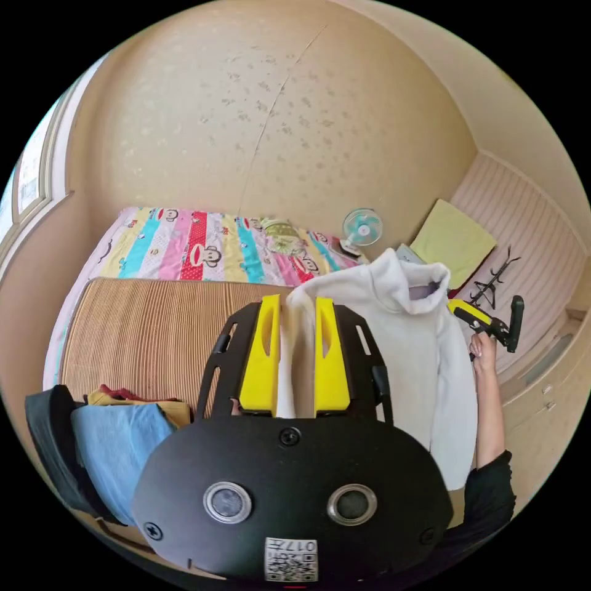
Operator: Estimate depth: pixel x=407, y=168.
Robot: The camera is 127.5 centimeters from pixel x=407, y=168.
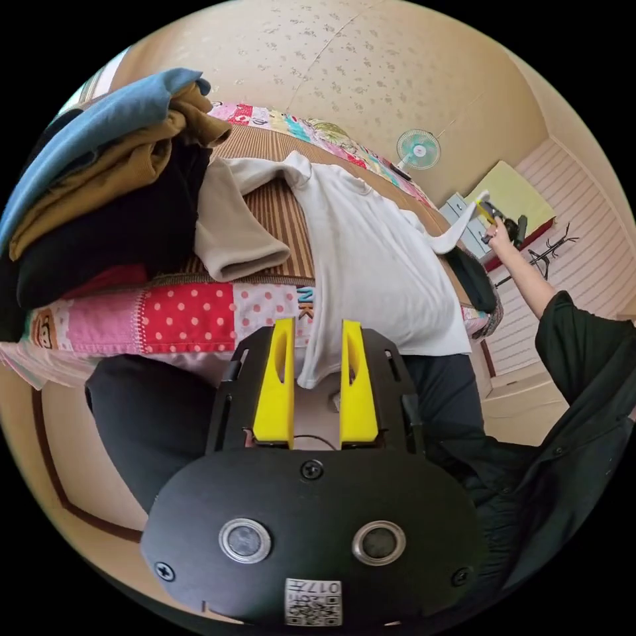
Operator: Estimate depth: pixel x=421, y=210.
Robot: The camera is 84.4 centimeters from pixel x=421, y=210.
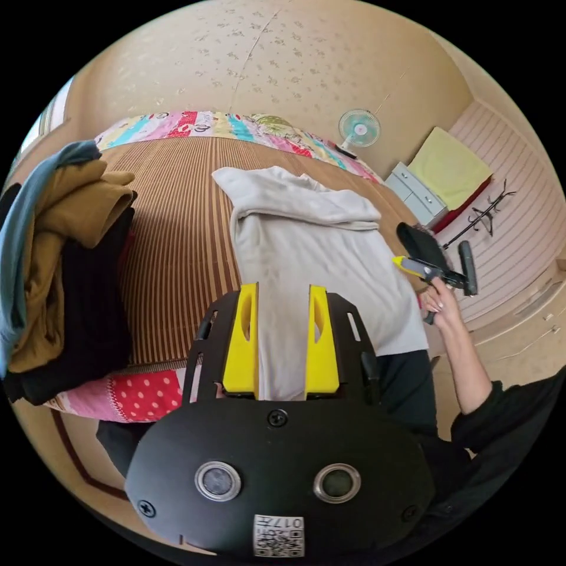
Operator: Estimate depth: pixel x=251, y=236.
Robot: The camera is 28.0 centimeters from pixel x=251, y=236.
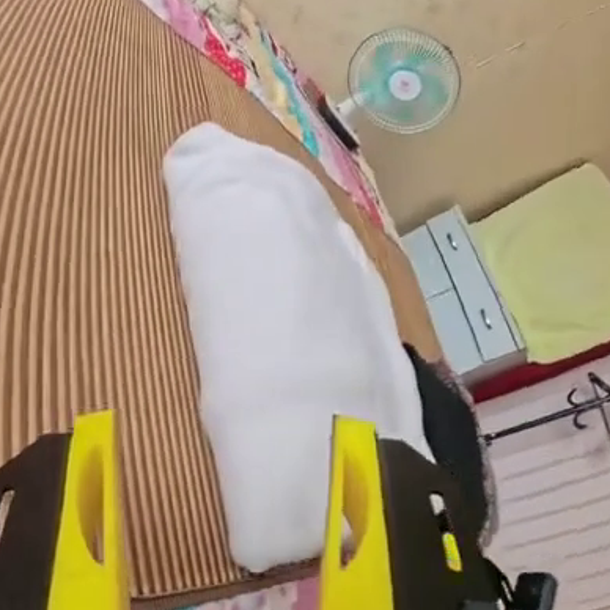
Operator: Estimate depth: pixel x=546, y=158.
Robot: The camera is 215.6 centimeters from pixel x=546, y=158.
